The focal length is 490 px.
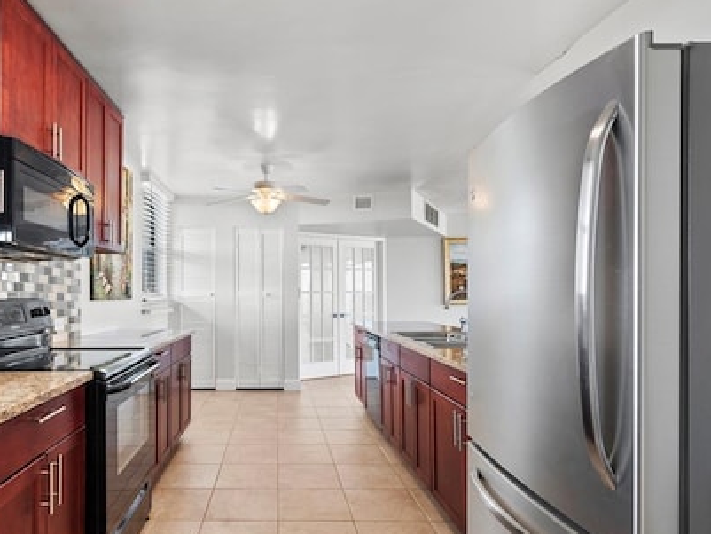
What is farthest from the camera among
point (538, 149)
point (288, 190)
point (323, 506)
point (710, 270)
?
point (288, 190)

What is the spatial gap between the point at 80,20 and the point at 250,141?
1815 mm

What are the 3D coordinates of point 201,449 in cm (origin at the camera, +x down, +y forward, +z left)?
(141, 355, 120)

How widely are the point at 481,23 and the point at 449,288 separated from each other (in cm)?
576

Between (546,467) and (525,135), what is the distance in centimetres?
81

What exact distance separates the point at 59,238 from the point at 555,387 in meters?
1.93

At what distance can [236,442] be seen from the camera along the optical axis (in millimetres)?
3778

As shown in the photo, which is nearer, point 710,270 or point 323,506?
point 710,270

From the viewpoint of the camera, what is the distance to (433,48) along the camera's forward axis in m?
2.57

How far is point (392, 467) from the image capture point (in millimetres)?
3401

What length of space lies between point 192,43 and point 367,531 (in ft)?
8.35

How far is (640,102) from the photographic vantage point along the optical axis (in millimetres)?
1014

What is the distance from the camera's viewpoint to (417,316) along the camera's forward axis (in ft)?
25.9

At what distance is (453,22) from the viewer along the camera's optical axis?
2.32m

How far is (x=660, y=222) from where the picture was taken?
3.29 ft

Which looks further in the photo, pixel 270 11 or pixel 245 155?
pixel 245 155

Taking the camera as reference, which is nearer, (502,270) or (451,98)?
(502,270)

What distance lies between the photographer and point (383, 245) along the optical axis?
24.3 feet

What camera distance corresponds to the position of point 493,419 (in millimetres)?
1497

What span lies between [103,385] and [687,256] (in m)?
1.76

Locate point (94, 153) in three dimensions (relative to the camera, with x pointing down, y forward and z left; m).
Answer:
(-0.62, 2.54, 1.44)

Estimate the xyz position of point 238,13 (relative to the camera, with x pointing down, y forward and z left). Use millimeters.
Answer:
(-1063, 2086, 507)

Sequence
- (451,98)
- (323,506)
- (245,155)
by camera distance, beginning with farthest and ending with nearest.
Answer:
(245,155) > (451,98) > (323,506)
